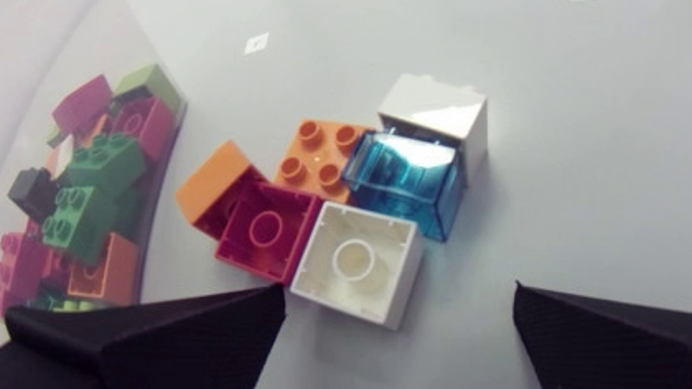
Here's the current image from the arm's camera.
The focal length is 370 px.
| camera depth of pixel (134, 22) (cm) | 16.1 |
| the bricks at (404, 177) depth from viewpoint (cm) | 10.9 |
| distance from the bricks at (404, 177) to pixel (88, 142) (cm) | 13.5 |
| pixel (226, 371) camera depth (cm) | 7.3 |
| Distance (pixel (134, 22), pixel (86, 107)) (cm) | 6.0 |
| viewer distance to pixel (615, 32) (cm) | 14.1 |
